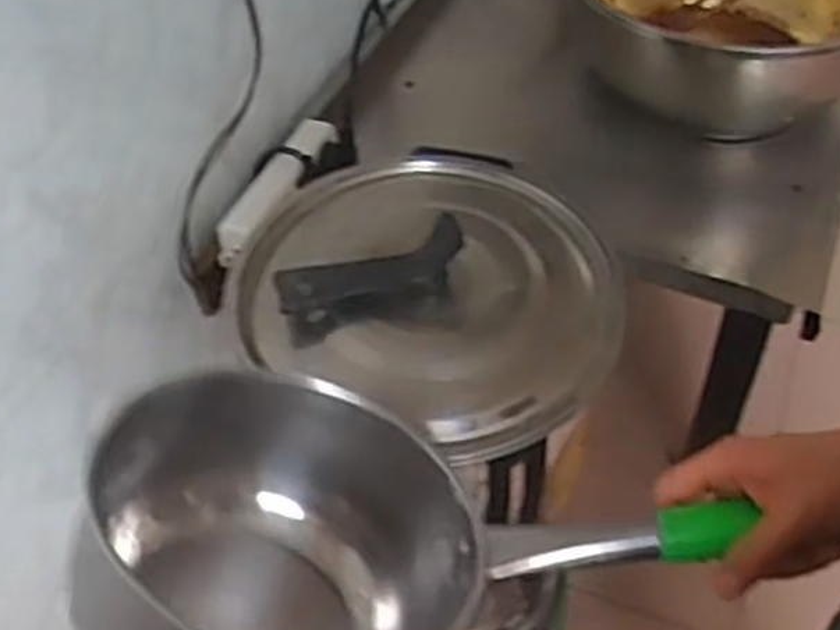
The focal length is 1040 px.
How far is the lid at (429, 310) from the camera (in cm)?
67.9
